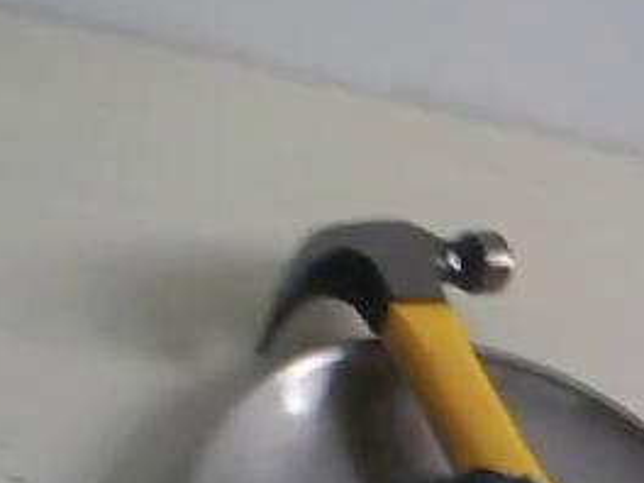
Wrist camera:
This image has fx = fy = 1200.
Checking: how far is the hammer at (432,347) from my camera right now? In centimeters, please. Return JSON. -> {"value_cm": 37.3}
Give me the depth of the surface at (164,223). In centimeters, please. Return JSON. -> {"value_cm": 43.6}
